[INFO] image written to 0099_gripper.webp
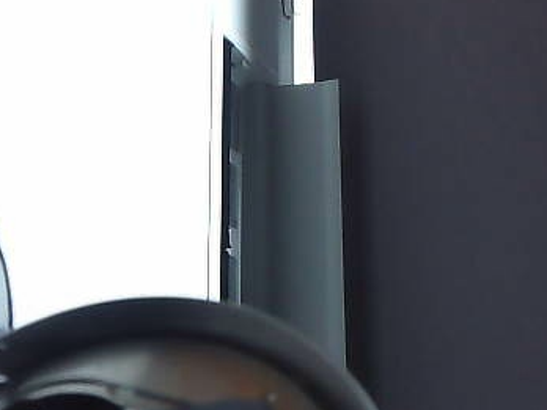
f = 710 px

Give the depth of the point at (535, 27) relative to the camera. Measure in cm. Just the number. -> 53
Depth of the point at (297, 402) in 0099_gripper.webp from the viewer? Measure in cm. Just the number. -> 8
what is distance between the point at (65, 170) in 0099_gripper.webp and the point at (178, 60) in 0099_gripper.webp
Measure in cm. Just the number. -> 14
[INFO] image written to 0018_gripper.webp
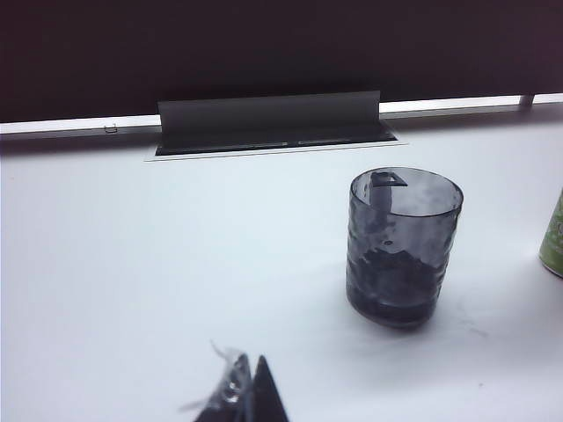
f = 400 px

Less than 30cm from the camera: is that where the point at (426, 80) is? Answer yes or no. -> No
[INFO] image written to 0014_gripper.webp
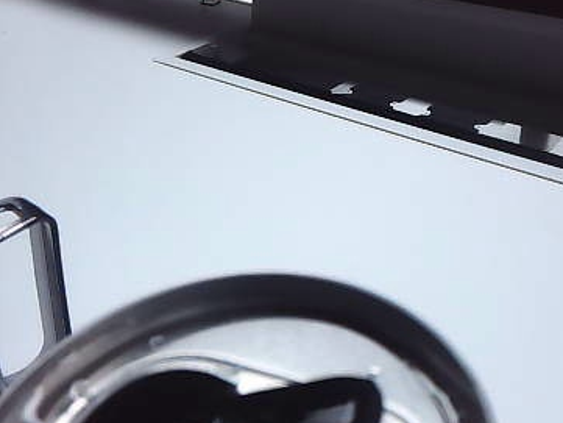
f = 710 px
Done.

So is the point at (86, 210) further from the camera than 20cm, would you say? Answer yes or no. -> Yes
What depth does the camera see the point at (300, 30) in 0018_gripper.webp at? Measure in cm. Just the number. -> 62
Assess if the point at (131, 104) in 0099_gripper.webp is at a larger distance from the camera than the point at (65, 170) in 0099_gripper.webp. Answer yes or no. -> Yes
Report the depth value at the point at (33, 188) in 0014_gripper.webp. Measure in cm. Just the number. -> 41
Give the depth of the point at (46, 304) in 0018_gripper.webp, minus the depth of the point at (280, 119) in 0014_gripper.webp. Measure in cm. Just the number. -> -15
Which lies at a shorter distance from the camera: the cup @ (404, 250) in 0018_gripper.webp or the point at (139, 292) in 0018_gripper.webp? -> cup @ (404, 250) in 0018_gripper.webp
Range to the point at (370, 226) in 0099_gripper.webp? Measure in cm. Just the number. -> 54
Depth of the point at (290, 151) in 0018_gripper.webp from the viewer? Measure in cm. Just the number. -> 59
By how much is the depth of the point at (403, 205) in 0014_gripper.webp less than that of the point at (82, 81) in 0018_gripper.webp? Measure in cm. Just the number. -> 24
